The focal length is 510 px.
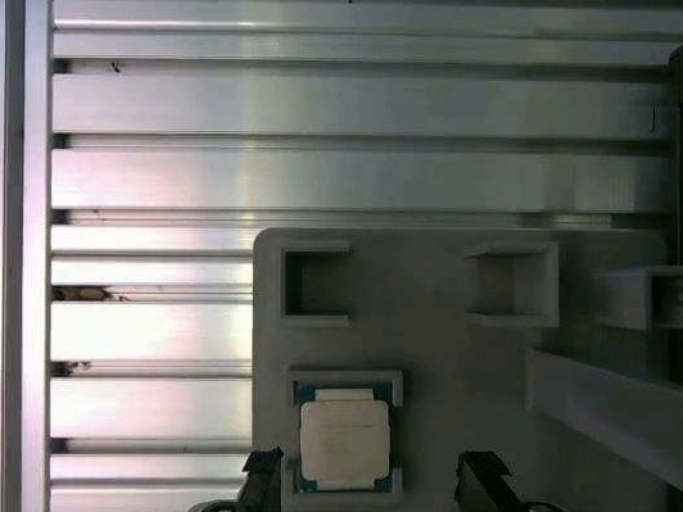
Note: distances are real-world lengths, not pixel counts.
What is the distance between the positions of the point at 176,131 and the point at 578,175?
214 millimetres

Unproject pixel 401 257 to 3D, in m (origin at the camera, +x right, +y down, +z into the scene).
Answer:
(0.031, 0.001, 0.260)

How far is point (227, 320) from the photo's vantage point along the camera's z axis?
0.263m

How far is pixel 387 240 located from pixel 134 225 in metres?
0.132

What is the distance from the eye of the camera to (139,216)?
0.873 ft

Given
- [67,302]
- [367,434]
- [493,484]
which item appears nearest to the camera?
[493,484]

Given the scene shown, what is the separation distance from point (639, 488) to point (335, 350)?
0.574ft

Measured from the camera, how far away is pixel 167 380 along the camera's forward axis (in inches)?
10.28

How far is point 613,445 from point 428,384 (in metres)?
0.092

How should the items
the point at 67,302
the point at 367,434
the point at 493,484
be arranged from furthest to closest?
1. the point at 67,302
2. the point at 367,434
3. the point at 493,484

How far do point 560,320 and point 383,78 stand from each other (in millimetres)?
157

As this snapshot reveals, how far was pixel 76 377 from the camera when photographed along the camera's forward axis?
0.260 m

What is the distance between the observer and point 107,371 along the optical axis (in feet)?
0.861

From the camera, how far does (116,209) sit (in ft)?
0.871

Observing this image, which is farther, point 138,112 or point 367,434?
point 138,112

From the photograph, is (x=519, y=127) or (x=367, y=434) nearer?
(x=367, y=434)

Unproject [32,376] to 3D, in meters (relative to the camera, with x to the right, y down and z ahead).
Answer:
(-0.160, 0.063, 0.259)

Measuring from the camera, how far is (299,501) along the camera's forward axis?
24.9cm

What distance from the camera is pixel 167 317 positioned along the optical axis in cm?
26.3

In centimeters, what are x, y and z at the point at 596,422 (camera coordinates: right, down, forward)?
(10.1, 6.6, 19.7)

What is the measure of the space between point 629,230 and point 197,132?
0.768 ft

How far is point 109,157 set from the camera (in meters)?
0.265
